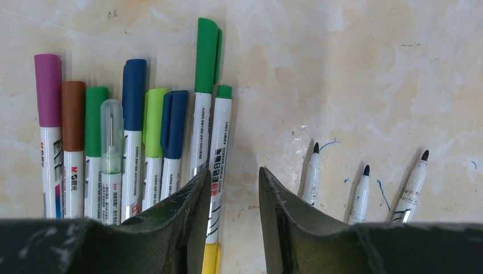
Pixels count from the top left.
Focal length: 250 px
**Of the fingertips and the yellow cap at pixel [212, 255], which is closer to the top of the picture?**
The fingertips.

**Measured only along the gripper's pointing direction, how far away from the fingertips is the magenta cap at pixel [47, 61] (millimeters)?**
43 millimeters.

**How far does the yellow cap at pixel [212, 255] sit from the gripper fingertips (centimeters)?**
6.0 centimeters.

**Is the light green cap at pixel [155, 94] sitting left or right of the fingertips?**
Left.

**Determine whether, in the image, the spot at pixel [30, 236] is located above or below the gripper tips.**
Below.

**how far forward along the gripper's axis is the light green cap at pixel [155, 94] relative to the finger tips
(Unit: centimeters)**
3.1 centimeters.

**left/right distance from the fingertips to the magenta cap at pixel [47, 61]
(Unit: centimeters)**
10.7 centimeters left.

